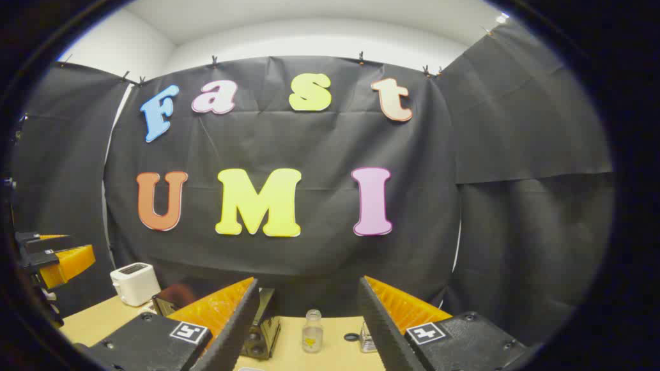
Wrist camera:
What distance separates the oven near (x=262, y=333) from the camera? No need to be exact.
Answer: Approx. 35 centimeters.
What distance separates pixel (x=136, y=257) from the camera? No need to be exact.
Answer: Approx. 60 centimeters.
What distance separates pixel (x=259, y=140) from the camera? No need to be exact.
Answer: Approx. 76 centimeters.
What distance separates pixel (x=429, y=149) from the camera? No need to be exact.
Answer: Approx. 82 centimeters.
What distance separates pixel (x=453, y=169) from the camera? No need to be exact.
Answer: Approx. 81 centimeters.
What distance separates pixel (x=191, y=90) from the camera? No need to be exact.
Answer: Approx. 72 centimeters.
